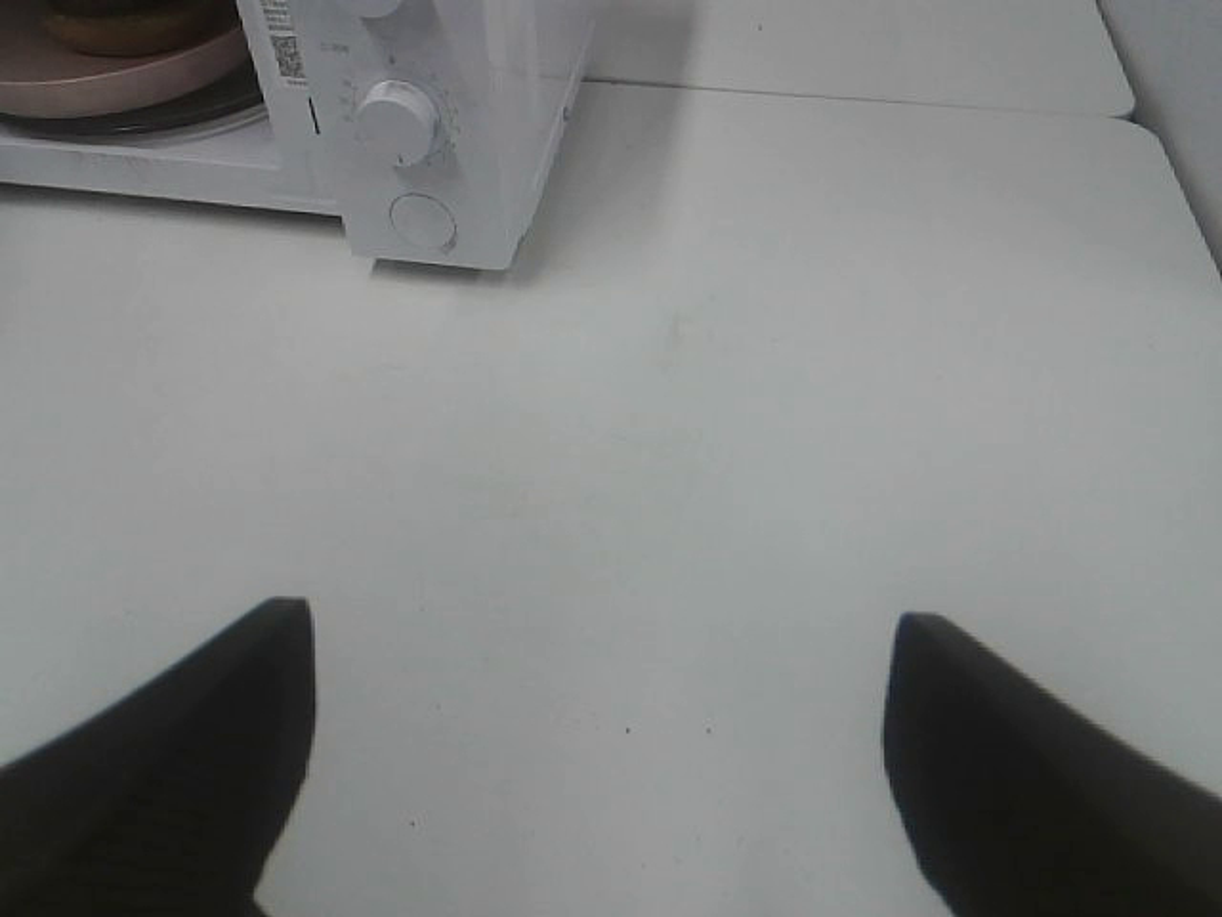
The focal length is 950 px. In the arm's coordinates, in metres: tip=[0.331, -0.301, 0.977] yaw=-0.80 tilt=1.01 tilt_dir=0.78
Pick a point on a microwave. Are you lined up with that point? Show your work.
Microwave: pixel (480, 134)
Where the gripper would land, going straight down: below the image
Gap right in the image ≈ -0.060 m
Gap up in the image ≈ 0.348 m
Image right, in the arm's axes = (cos(yaw), sin(yaw)) = (cos(-0.80), sin(-0.80)) = (0.697, -0.717)
Image up, in the arm's axes = (-sin(yaw), cos(yaw)) = (0.717, 0.697)
Move = gap right × image right + gap up × image up = -0.060 × (0.697, -0.717) + 0.348 × (0.717, 0.697) = (0.208, 0.286) m
Target = tip + move = (0.331, -0.301) + (0.208, 0.286) = (0.539, -0.015) m
Length of the move = √(0.208² + 0.286²) = 0.354 m
Lined up (within 0.02 m)? 0.354 ≥ 0.02, so no
